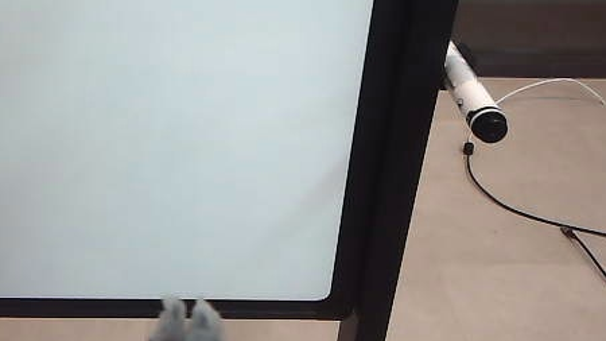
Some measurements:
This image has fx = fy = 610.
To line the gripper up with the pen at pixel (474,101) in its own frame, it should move 11.2 cm right and 7.3 cm down.
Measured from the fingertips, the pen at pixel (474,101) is 22.1 cm away.
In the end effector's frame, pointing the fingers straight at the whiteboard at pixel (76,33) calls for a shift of 8.1 cm left and 5.9 cm down.
